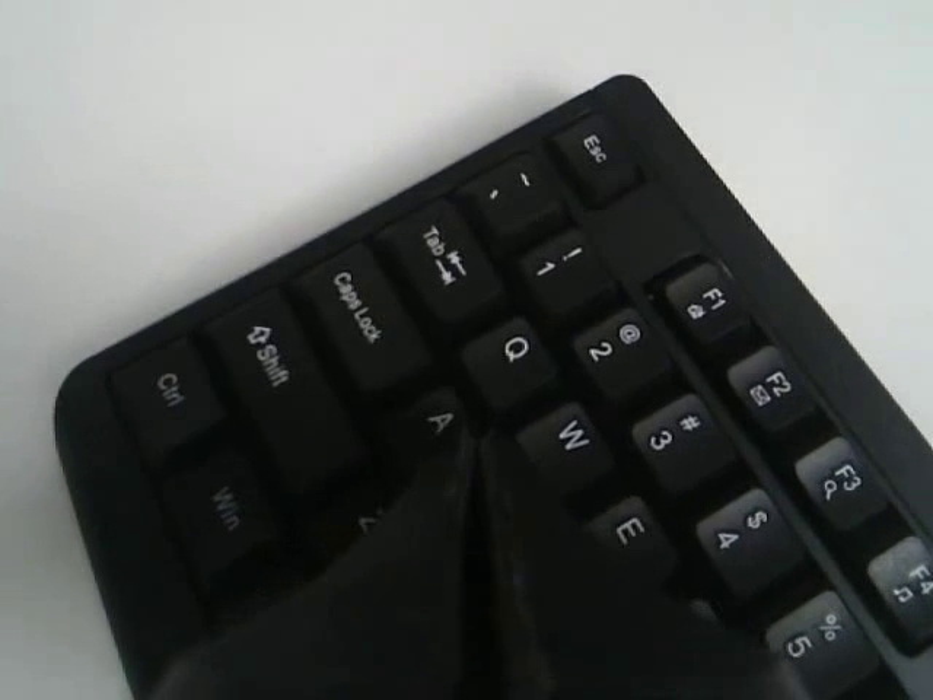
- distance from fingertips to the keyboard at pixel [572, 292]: 47 millimetres
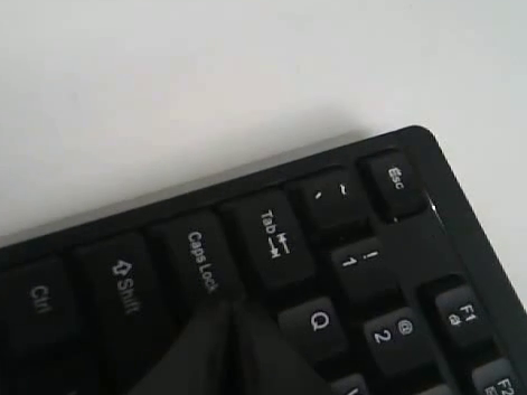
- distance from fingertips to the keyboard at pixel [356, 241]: 47 millimetres
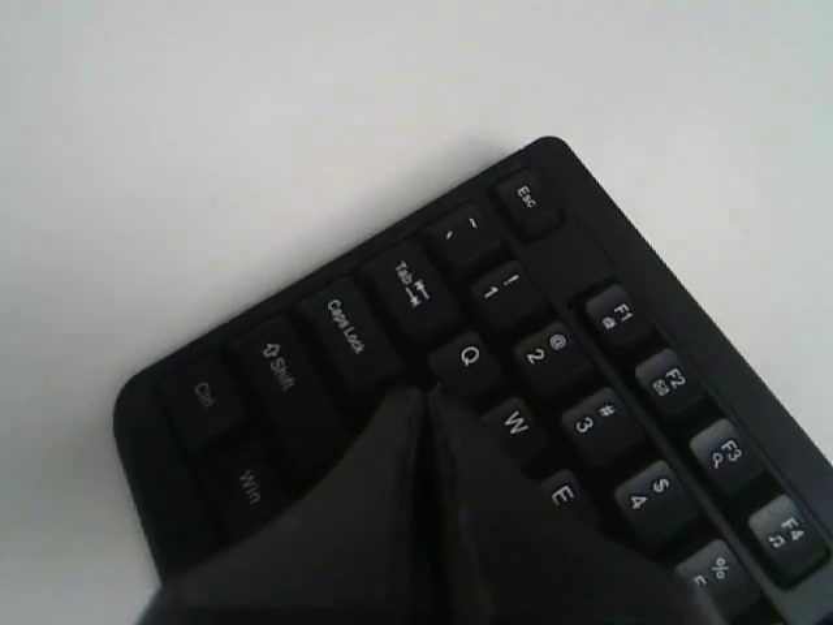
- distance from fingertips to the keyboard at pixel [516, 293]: 55 millimetres
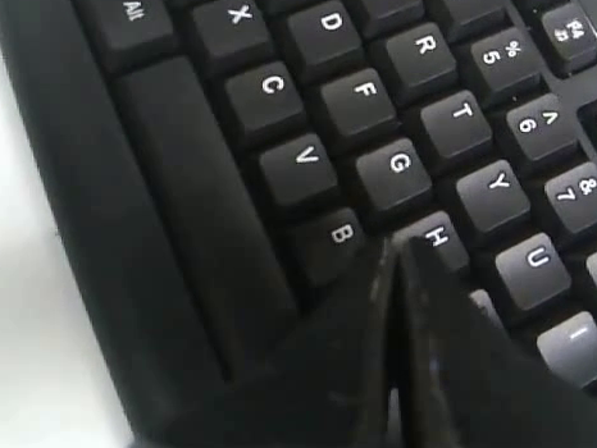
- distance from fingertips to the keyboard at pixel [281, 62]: 64 millimetres
